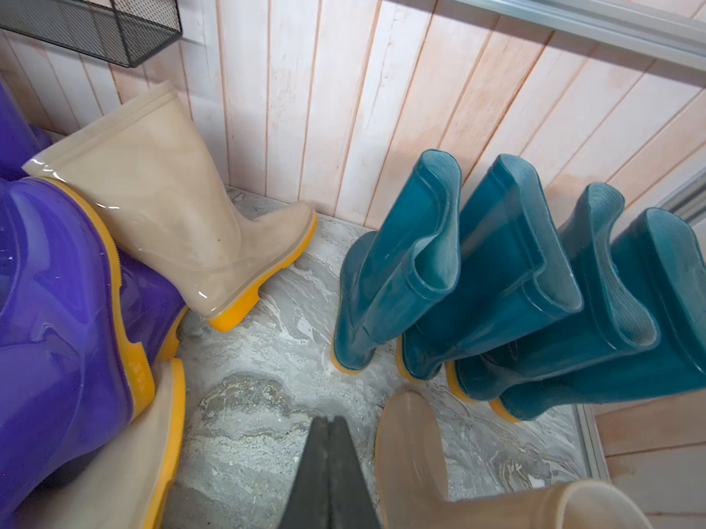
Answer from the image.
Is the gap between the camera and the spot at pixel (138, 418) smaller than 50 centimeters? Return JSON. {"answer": true}
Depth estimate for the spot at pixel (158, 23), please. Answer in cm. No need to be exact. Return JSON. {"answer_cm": 39}
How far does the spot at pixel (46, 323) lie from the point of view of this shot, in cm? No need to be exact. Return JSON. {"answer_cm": 24}
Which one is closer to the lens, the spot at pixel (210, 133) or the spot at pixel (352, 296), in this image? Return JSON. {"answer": "spot at pixel (352, 296)"}
